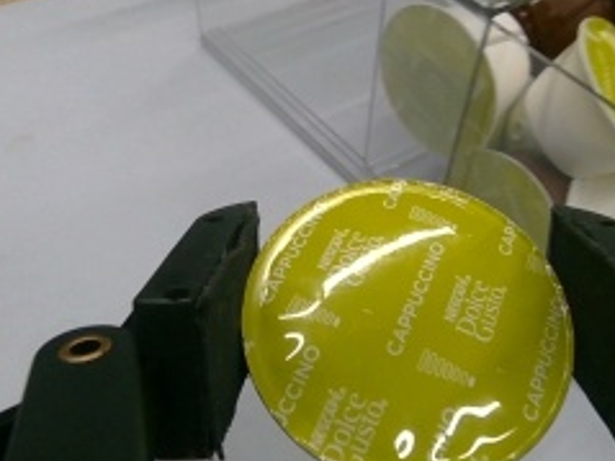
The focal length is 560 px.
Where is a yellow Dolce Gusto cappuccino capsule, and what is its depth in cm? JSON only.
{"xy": [405, 318], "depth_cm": 9.0}
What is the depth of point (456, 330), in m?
0.09
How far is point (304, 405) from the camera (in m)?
0.09
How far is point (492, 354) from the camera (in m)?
0.09
